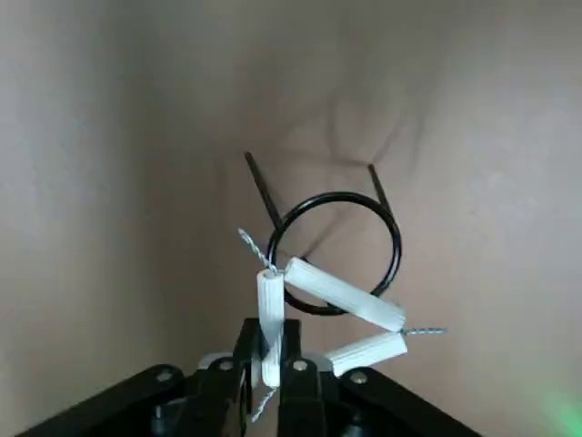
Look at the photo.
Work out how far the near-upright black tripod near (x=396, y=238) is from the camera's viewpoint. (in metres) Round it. 0.30 metres
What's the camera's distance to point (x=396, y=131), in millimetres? 314 millimetres
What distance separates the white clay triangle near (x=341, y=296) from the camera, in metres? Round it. 0.15 metres
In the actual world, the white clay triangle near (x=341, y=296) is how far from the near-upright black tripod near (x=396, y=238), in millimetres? 163 millimetres
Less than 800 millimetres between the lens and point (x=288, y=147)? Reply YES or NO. YES
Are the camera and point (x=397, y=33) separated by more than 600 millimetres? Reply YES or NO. NO
